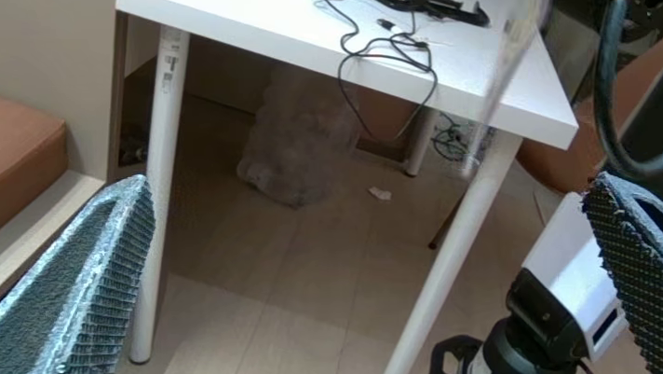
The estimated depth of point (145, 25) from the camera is 0.869 metres.
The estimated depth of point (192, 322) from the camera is 1.285 metres.
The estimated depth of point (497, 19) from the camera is 1.102 metres.
